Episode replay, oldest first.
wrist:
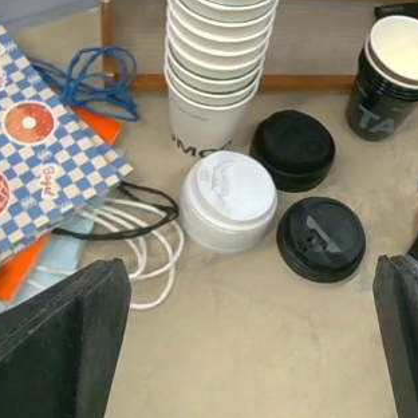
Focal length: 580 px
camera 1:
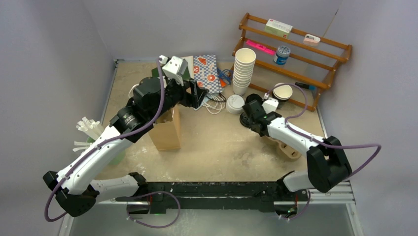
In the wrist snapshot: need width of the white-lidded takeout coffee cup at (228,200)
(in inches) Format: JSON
{"estimate_in": 3.6}
